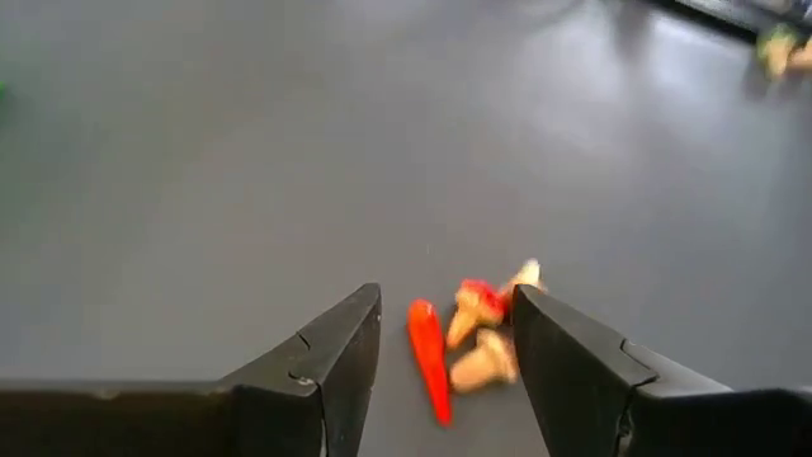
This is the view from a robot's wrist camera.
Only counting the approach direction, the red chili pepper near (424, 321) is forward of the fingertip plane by 7.2cm.
